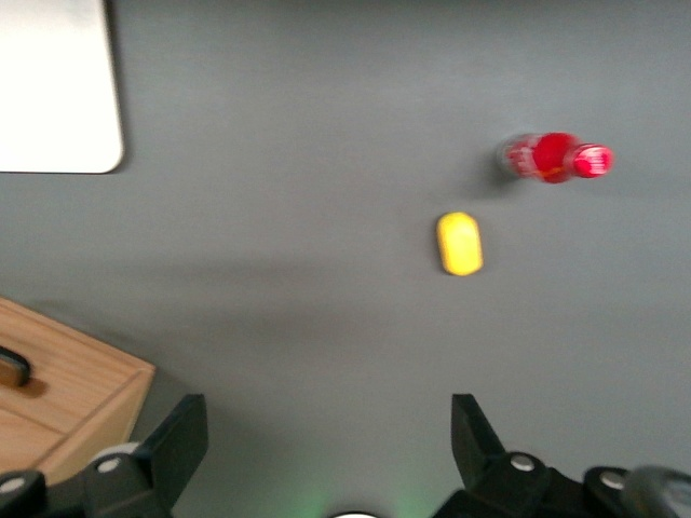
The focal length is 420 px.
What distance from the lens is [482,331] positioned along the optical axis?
1.896 ft

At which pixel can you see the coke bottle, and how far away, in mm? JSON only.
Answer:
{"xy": [554, 158], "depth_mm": 378}

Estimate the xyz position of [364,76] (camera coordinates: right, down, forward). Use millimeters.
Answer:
(17, -219, 494)

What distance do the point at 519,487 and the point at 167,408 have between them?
0.653 metres

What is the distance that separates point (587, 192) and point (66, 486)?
577mm

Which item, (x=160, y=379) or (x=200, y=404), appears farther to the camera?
(x=160, y=379)

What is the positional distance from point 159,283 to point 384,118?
37.7cm

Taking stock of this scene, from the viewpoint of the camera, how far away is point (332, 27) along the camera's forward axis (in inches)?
18.96

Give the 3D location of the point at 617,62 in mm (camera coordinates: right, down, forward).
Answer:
(310, -230, 479)

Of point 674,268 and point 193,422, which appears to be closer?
point 193,422

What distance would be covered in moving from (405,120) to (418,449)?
0.480 metres

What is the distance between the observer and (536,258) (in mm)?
547

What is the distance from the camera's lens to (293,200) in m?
0.538

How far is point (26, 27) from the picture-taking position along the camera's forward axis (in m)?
0.494

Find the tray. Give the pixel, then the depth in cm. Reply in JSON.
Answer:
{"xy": [58, 92], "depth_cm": 51.2}

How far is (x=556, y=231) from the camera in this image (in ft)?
1.758

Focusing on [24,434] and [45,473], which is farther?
[24,434]

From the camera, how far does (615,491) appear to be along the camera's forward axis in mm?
87

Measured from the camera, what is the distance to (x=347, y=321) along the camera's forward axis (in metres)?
0.581
